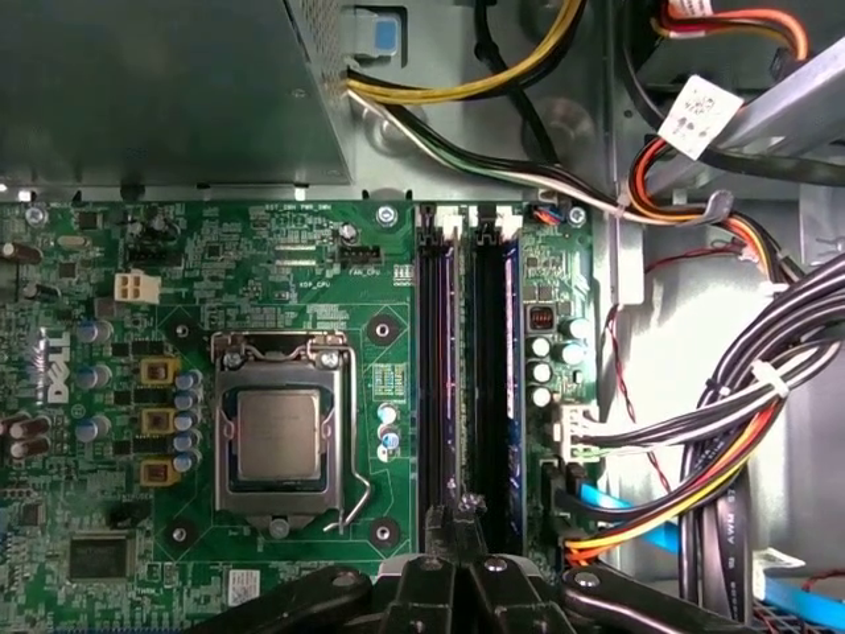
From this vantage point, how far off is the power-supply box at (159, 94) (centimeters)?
Approximately 13.4 cm.
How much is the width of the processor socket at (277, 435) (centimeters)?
About 3.0 cm, judging by the image.
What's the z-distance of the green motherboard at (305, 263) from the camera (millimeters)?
That's 198 mm.
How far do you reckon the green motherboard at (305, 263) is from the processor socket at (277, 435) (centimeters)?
Approximately 6.4 cm.
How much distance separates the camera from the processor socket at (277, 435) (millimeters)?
189 mm or so.
